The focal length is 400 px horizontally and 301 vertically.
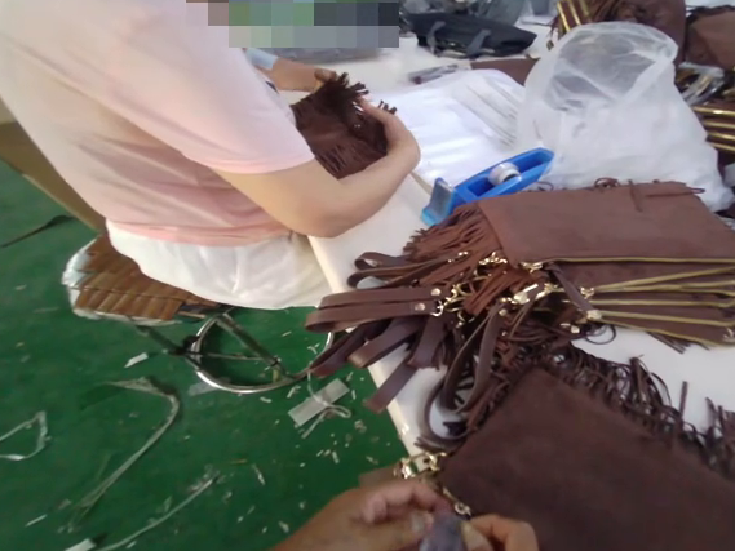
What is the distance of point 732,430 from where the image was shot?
372 millimetres

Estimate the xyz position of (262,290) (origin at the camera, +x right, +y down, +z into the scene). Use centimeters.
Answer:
(-15.6, 2.6, 69.3)

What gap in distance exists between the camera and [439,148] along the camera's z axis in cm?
68.9

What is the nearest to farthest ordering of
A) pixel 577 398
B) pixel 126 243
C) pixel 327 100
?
1. pixel 577 398
2. pixel 126 243
3. pixel 327 100

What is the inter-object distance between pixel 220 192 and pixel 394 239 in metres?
0.231

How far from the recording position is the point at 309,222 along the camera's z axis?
0.460m

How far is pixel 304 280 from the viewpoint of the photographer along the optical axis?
0.698m

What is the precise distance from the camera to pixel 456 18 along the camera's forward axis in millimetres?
1083

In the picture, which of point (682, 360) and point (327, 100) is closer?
point (682, 360)

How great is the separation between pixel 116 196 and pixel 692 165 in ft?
2.441

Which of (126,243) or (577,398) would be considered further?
(126,243)

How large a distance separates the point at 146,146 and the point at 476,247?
0.360 meters

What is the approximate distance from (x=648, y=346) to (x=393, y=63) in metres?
0.968

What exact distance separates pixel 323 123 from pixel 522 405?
2.069ft

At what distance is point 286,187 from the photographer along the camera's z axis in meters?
0.421

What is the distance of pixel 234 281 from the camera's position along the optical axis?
2.179ft

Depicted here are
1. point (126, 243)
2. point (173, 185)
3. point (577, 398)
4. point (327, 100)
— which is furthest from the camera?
point (327, 100)

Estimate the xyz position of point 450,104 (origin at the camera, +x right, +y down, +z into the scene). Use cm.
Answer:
(16.5, -46.2, 75.9)

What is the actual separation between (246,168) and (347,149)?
0.265 m

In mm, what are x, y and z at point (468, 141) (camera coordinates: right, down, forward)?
(183, -327, 690)

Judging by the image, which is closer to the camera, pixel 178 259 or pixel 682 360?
pixel 682 360

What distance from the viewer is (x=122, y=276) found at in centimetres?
77.9

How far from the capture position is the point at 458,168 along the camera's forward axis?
2.042 feet
